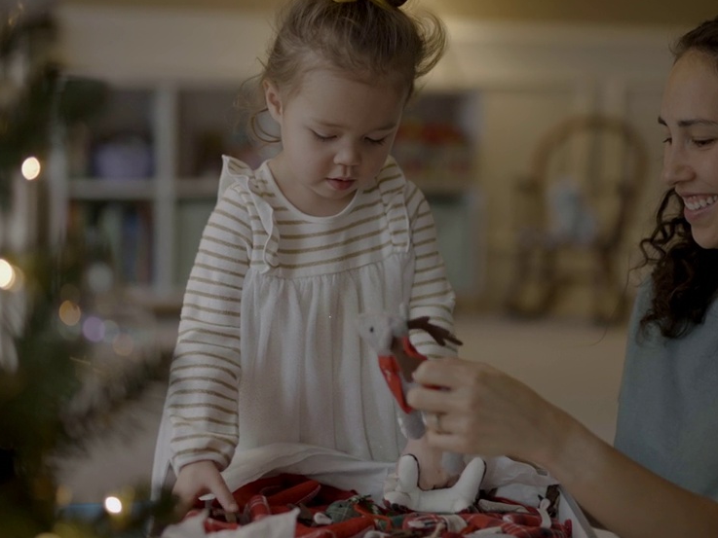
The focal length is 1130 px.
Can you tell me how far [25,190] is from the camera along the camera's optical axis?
2554 mm

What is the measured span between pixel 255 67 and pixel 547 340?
5.79ft

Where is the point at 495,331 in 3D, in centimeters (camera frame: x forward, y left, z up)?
(518, -62, -28)

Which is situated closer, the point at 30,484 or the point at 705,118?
the point at 30,484

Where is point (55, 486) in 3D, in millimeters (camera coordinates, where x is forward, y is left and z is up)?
(588, 157, -113)

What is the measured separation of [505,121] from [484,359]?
1.50 metres

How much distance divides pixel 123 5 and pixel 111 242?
4.84 metres

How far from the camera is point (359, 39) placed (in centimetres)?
122

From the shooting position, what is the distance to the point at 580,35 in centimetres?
537

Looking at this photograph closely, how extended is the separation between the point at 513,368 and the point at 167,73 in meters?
1.99

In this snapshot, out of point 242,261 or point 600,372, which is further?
point 600,372

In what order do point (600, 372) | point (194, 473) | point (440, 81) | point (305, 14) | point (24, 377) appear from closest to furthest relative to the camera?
point (24, 377) < point (194, 473) < point (305, 14) < point (600, 372) < point (440, 81)

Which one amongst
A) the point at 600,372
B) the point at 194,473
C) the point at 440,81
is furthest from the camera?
the point at 440,81

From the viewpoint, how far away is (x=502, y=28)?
5.34 meters

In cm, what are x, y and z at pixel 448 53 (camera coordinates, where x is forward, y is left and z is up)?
(530, -42, 102)

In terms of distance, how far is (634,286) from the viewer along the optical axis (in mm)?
1548

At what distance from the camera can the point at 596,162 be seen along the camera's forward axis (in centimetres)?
543

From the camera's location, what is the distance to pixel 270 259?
124 cm

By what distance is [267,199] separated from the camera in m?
1.27

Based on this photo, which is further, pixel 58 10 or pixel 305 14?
pixel 305 14

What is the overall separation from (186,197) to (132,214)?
253mm

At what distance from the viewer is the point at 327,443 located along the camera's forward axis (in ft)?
4.11

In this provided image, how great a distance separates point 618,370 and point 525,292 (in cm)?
100
